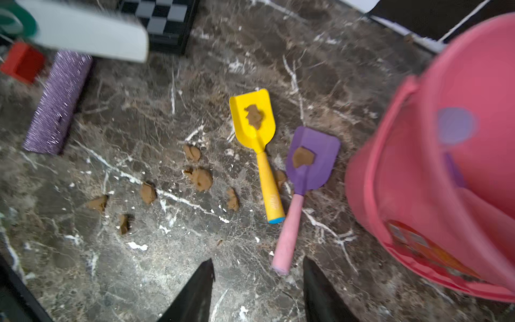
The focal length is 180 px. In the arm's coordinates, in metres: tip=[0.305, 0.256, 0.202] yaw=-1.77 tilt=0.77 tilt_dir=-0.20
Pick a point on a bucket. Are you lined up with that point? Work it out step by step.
Bucket: at (430, 176)
Going straight down, the gripper lands at: (255, 241)
Gap right in the image ≈ 0.113 m
Gap up in the image ≈ 0.050 m
Image right, in the arm's axes = (cos(yaw), sin(yaw)) = (cos(-1.77), sin(-1.77)) = (-0.198, -0.980)
Image up, in the arm's axes = (-sin(yaw), cos(yaw)) = (0.980, -0.198)
Move = gap right × image right + gap up × image up = 0.113 × (-0.198, -0.980) + 0.050 × (0.980, -0.198) = (0.027, -0.121) m
Target = tip + move = (0.305, 0.256) + (0.027, -0.121) = (0.332, 0.135) m
Distance to move = √(0.027² + (-0.121)²) = 0.124 m
Lined up (within 0.02 m)? 0.124 ≥ 0.02, so no
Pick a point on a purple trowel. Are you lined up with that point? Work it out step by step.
Purple trowel: at (308, 177)
Going straight down, the gripper lands at: (255, 241)
Gap right in the image ≈ 0.082 m
Gap up in the image ≈ 0.089 m
Image right, in the arm's axes = (cos(yaw), sin(yaw)) = (cos(-1.77), sin(-1.77)) = (-0.198, -0.980)
Image up, in the arm's axes = (-sin(yaw), cos(yaw)) = (0.980, -0.198)
Move = gap right × image right + gap up × image up = 0.082 × (-0.198, -0.980) + 0.089 × (0.980, -0.198) = (0.071, -0.098) m
Target = tip + move = (0.305, 0.256) + (0.071, -0.098) = (0.376, 0.158) m
Distance to move = √(0.071² + (-0.098)²) = 0.121 m
Lined up (within 0.02 m)? 0.121 ≥ 0.02, so no
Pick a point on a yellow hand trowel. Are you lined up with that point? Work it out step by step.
Yellow hand trowel: at (253, 138)
Going straight down, the gripper lands at: (255, 241)
Gap right in the image ≈ -0.006 m
Gap up in the image ≈ 0.150 m
Image right, in the arm's axes = (cos(yaw), sin(yaw)) = (cos(-1.77), sin(-1.77)) = (-0.198, -0.980)
Image up, in the arm's axes = (-sin(yaw), cos(yaw)) = (0.980, -0.198)
Move = gap right × image right + gap up × image up = -0.006 × (-0.198, -0.980) + 0.150 × (0.980, -0.198) = (0.148, -0.024) m
Target = tip + move = (0.305, 0.256) + (0.148, -0.024) = (0.453, 0.232) m
Distance to move = √(0.148² + (-0.024)²) = 0.150 m
Lined up (within 0.02 m)? 0.150 ≥ 0.02, so no
